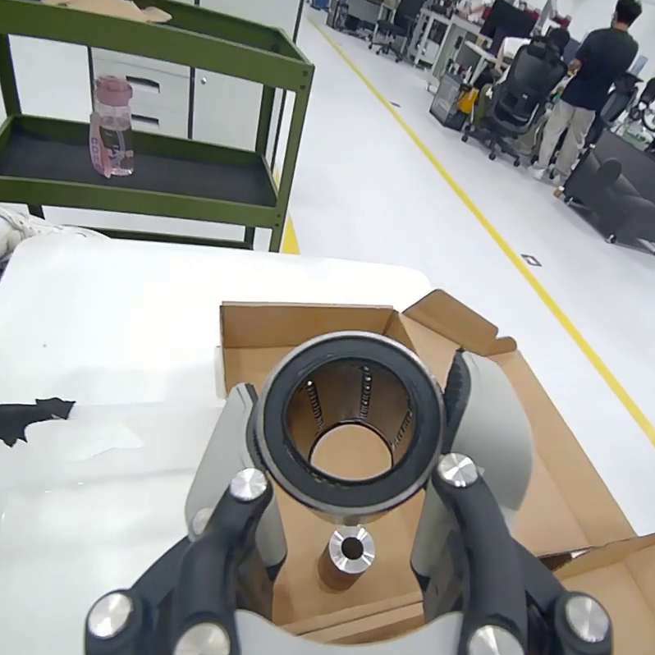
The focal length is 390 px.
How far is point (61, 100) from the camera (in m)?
1.85
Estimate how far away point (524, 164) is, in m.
3.45
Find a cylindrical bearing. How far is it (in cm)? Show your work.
Location: (349, 552)
Endpoints: (326, 544), (365, 570)
Size in pixels = sqrt((365 - 326)^2 + (570 - 544)^2) = 47 px
True size: about 3.6 cm
Distance from the camera = focal length * true size / size in pixels = 390 * 3.6 / 47 = 29.9 cm
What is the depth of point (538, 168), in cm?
338.8
